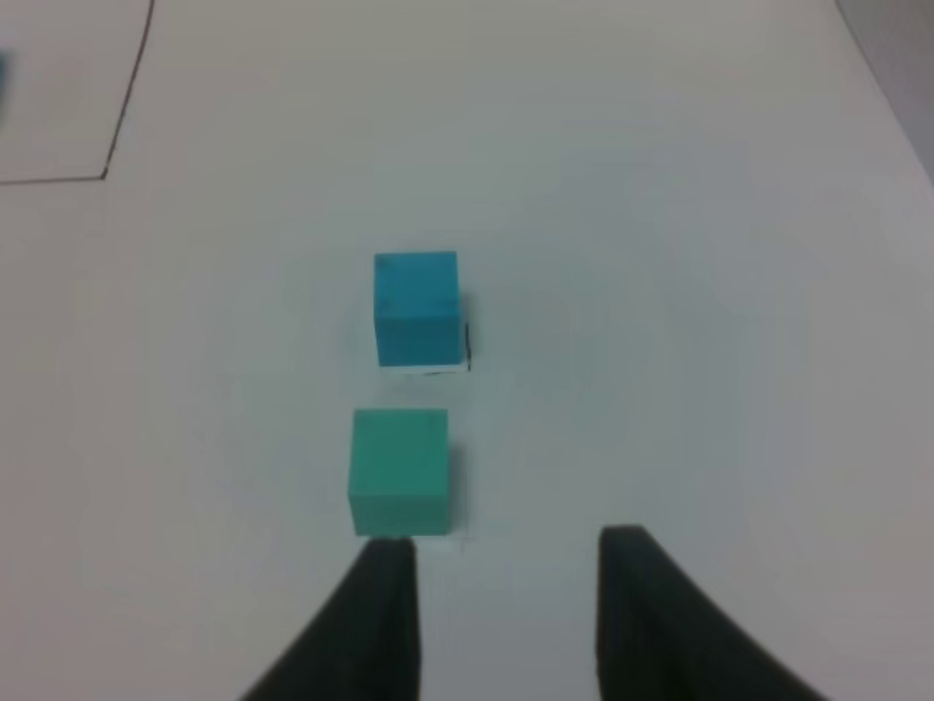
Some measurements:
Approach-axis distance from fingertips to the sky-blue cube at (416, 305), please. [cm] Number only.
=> 28.9
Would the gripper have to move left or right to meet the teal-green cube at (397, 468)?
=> left
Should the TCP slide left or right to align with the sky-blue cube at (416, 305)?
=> left
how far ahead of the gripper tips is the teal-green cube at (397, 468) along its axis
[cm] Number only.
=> 21.8
